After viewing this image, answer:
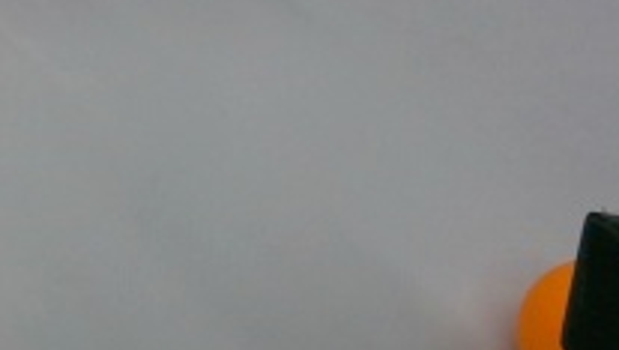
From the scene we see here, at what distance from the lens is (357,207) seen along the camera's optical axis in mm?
217

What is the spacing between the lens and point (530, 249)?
8.56 inches

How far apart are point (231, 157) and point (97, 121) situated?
0.051 metres

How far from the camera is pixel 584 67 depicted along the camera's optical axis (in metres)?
0.280

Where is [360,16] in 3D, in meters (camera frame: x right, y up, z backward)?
(0.020, 0.067, -0.284)

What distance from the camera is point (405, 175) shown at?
230mm

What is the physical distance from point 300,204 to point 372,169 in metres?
0.030

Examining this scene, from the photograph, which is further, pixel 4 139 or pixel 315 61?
pixel 315 61

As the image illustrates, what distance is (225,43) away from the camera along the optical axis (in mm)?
261

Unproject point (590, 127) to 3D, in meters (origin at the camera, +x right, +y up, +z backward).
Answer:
(0.100, 0.017, -0.258)

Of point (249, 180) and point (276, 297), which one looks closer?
point (276, 297)

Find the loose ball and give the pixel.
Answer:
(554, 333)

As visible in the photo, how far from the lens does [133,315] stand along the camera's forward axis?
7.09 inches

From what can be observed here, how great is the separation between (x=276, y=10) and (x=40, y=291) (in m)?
0.158

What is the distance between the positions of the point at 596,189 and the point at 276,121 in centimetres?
11.0

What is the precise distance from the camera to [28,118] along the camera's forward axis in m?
0.222

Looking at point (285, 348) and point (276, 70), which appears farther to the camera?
point (276, 70)

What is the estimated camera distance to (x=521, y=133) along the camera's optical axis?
25.1 centimetres
